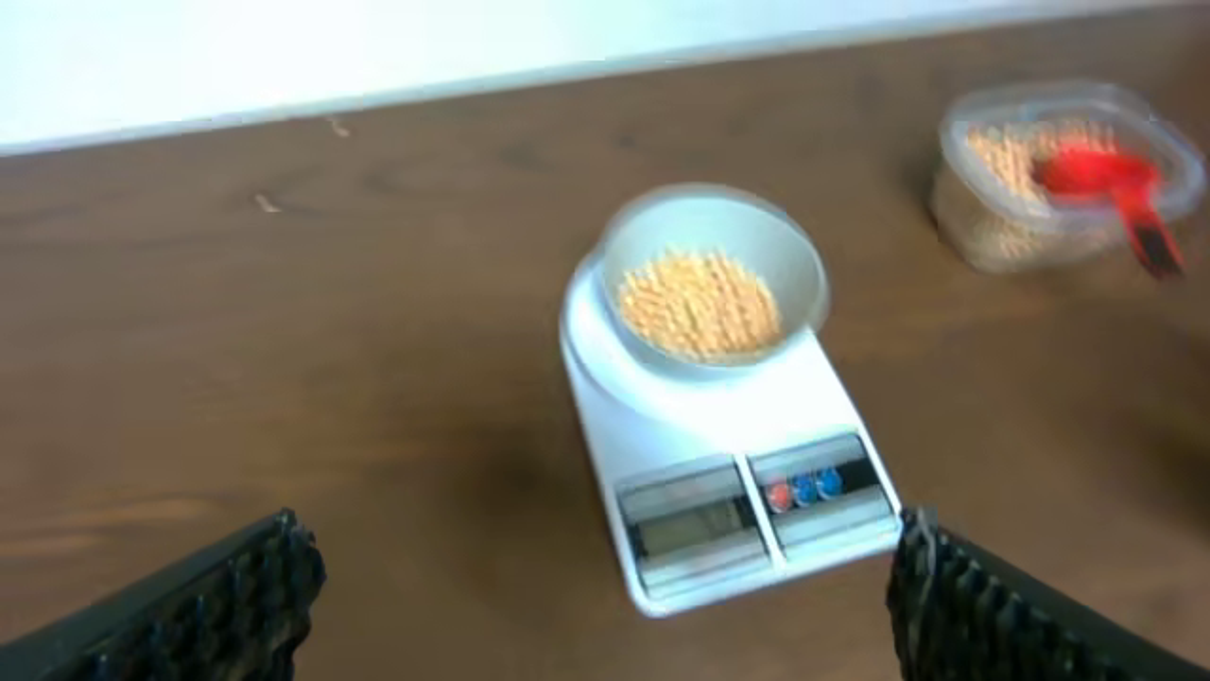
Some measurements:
how long is the thing, the scale near (749,498)
(in inches) 8.7 in.
Give me the width of the scale near (749,498), please. (in inches) 6.0 in.
Q: distance between the scale near (749,498) and the red scoop near (1086,173), in inches? 13.1 in.
In terms of depth, which comes first from the camera: the red scoop near (1086,173) or the scale near (749,498)? The scale.
I'd like the distance from the camera to the bowl near (687,218). (in inches) 14.3 in.
